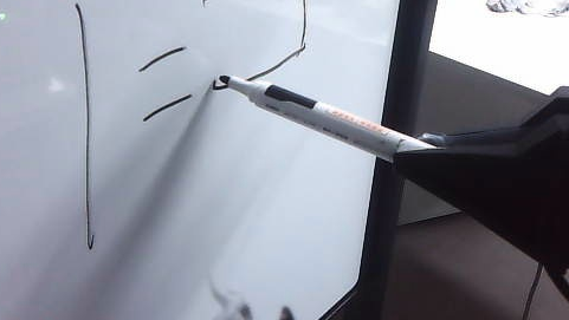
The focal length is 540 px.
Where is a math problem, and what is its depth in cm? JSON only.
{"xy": [88, 125], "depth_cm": 25.0}
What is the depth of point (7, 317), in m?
0.254
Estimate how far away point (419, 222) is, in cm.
170.5
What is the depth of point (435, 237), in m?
1.647
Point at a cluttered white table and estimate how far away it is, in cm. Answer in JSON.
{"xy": [517, 6], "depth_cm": 117.1}
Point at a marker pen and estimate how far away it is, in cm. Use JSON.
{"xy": [328, 118], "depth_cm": 27.5}
